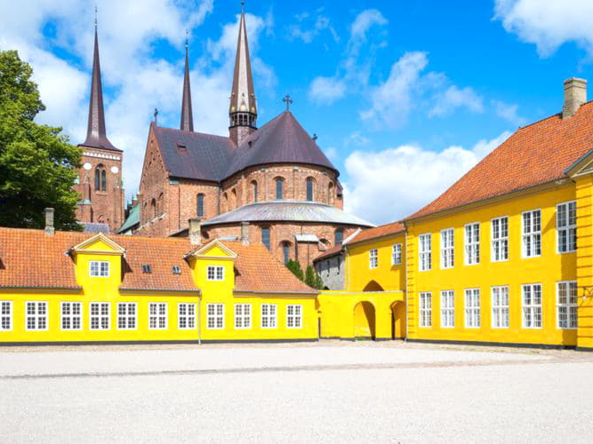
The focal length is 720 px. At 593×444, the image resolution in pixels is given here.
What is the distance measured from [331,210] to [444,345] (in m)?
31.5

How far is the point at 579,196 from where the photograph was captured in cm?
2617

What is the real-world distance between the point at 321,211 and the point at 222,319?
25.6 m

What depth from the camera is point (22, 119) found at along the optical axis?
39.9m

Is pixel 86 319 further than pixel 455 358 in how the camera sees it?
Yes

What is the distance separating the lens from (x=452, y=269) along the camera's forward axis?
34397 mm

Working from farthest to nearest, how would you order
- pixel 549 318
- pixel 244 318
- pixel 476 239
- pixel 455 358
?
1. pixel 244 318
2. pixel 476 239
3. pixel 549 318
4. pixel 455 358

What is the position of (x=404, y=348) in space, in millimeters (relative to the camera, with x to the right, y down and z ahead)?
(4627, 5447, 30969)

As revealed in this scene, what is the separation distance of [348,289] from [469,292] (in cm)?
1520

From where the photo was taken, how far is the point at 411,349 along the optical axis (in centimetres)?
3012

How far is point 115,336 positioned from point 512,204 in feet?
64.7

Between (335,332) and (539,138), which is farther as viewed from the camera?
(335,332)

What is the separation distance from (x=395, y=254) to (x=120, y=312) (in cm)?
1557

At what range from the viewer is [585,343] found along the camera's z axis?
2553cm

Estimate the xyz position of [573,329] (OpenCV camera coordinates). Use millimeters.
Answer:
(10330, 3989, 26731)

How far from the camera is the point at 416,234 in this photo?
37820 millimetres

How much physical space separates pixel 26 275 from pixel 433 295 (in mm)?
19620

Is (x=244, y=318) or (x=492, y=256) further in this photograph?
(x=244, y=318)

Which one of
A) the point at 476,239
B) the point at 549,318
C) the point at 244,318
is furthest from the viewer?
the point at 244,318

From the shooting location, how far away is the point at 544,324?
28224 mm

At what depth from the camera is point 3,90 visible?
3989 centimetres

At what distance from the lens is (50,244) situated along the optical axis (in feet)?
118

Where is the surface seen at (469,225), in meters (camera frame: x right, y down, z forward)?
(8.02, 0.14, 33.26)
